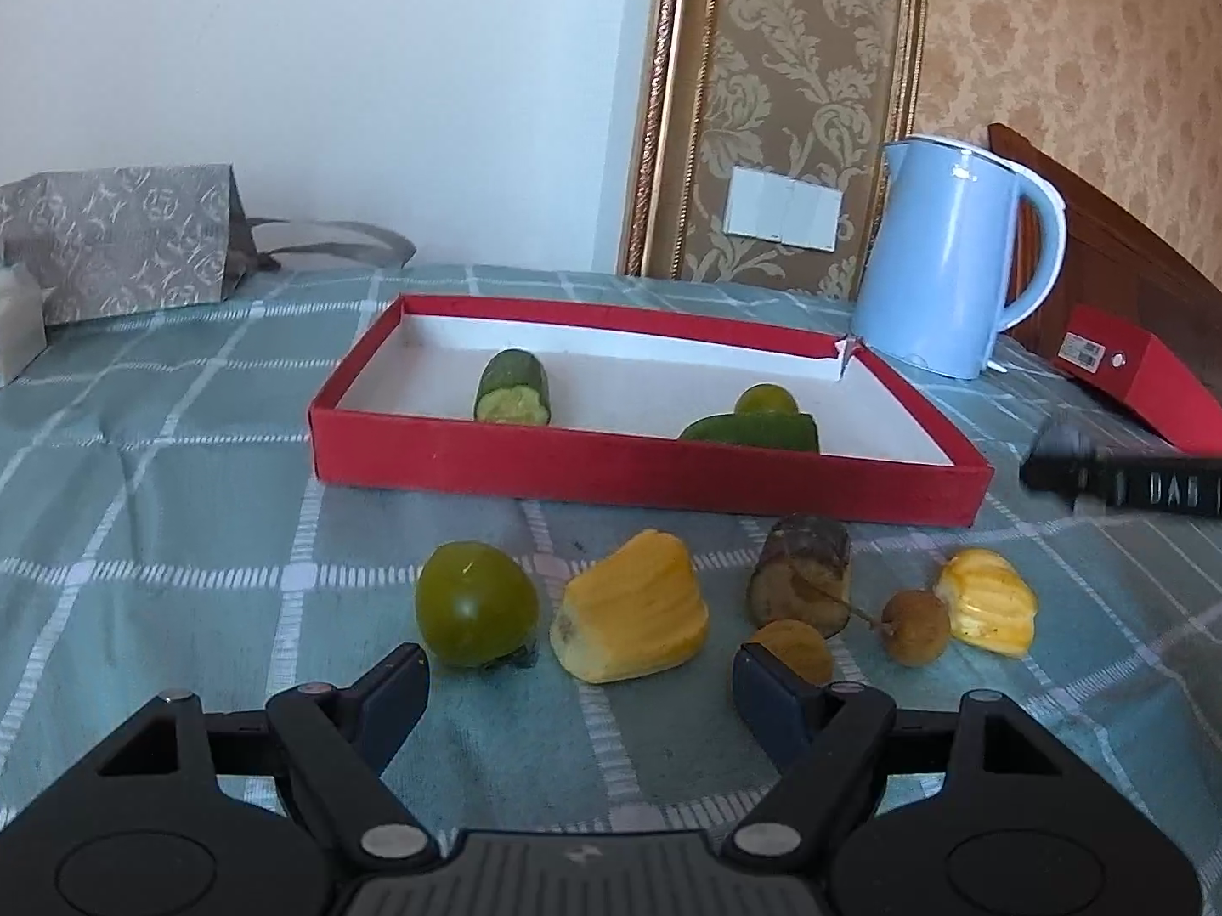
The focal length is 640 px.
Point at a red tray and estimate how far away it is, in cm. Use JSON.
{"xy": [633, 375], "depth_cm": 38.3}
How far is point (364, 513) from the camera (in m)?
0.235
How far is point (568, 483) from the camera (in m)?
0.251
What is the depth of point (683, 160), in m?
0.669
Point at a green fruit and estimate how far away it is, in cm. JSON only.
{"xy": [472, 597], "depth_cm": 16.5}
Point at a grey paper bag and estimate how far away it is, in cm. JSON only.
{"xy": [128, 240], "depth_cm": 38.2}
